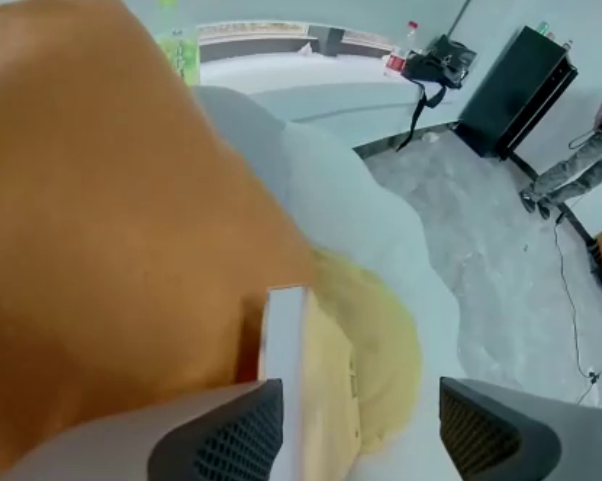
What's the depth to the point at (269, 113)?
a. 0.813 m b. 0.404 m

b. 0.404 m

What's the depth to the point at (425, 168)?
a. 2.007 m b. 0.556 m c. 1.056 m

c. 1.056 m

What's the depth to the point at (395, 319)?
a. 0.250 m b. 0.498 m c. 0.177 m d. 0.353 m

d. 0.353 m

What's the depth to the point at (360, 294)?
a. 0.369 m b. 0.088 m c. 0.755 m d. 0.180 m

a. 0.369 m

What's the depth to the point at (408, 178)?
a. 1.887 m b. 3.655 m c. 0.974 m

c. 0.974 m

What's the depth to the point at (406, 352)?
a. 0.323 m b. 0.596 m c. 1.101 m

a. 0.323 m

